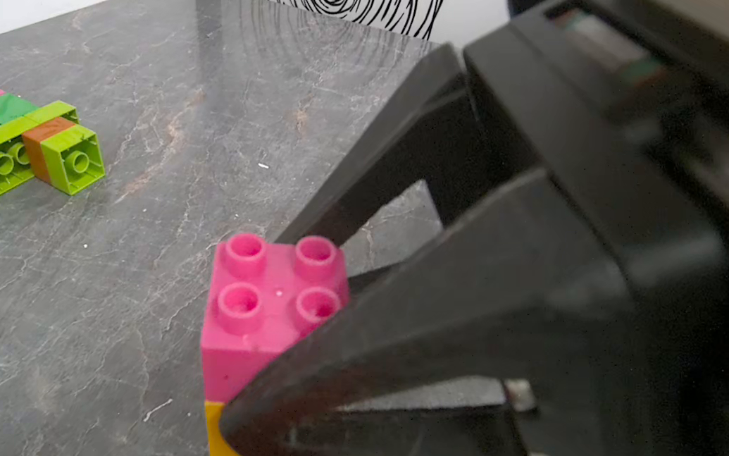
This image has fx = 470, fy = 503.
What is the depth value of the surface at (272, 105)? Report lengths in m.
Around 0.440 m.
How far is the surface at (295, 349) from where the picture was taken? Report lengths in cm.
The camera is 8.9 cm from the surface at (295, 349).
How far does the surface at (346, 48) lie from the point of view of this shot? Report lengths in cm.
Close to 56.8 cm.
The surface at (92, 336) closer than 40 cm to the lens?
yes
